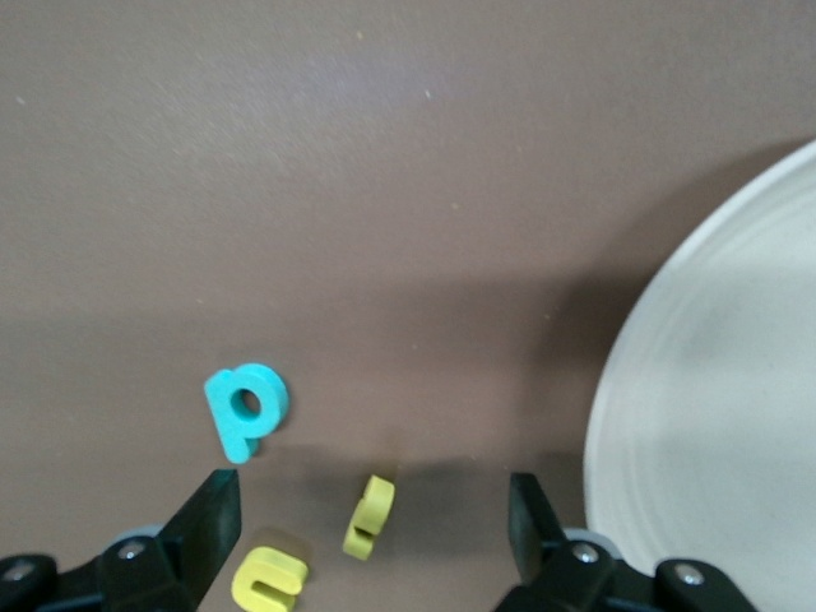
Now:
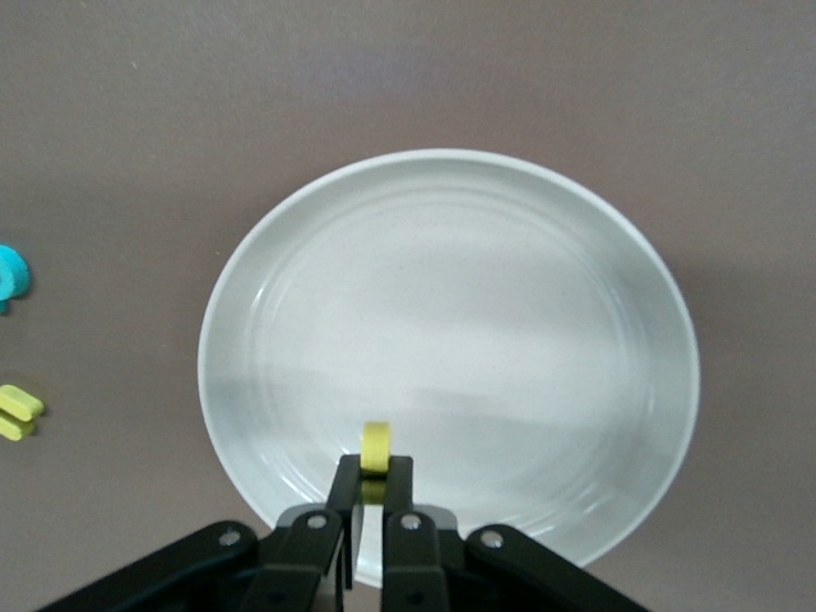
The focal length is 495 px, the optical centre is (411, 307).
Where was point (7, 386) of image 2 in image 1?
[261, 549]
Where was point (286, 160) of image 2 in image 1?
[643, 175]
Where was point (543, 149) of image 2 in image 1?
out of view
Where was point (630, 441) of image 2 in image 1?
out of view
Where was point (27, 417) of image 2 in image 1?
[296, 588]
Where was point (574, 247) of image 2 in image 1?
out of view
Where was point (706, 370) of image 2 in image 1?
out of view
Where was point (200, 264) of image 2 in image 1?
[525, 338]
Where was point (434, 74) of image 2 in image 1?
out of view
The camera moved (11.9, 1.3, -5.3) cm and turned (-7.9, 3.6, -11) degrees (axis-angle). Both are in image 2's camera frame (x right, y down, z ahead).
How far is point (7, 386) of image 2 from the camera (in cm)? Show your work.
In image 1: (261, 549)
Lens distortion: small
With the camera's turn undone = (261, 549) rotated by (7.9, -3.6, 11) degrees = (199, 440)
Shift in x = 199 − 7 = 192 px
Pixels from centre = 199 − 411 = -212 px
Depth = (focal length × move right − pixels from centre × move ahead) / shift = (495 × 11.9 − (-212) × (-5.3)) / 192 = (5890.5 − 1123.6) / 192 = 4766.9 / 192 = 24.8 cm
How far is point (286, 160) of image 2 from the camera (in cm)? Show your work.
In image 1: (643, 175)
Lens distortion: small
With the camera's turn undone = (643, 175) rotated by (7.9, -3.6, 11) degrees = (642, 150)
Shift in x = 642 − 286 = 356 px
Pixels from centre = 642 − 411 = 231 px
Depth = (focal length × move right − pixels from centre × move ahead) / shift = (495 × 11.9 − 231 × (-5.3)) / 356 = (5890.5 − (-1224.3)) / 356 = 7114.8 / 356 = 20.0 cm
